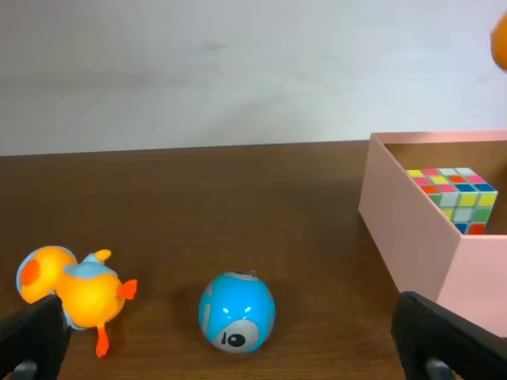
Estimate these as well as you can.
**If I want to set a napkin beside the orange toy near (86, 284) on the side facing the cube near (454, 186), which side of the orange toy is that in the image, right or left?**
right

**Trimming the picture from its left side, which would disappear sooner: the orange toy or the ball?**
the orange toy

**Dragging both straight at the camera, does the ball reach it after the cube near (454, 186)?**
no

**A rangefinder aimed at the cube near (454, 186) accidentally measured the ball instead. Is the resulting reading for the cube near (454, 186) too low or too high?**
too low

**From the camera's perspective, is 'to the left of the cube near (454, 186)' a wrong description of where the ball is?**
no

